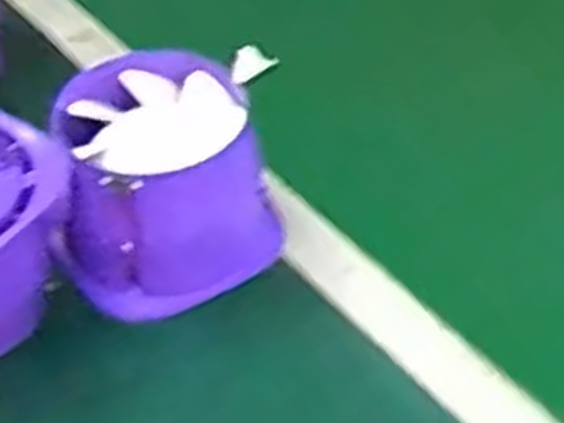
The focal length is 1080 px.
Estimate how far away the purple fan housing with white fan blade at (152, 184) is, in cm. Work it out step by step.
Opposite edges: (166, 50), (166, 318)
Real size ~ 16.6 cm
Apparent size = 318 - 50 = 268 px
Distance = focal length * real size / apparent size = 1080 * 16.6 / 268 = 66.9 cm
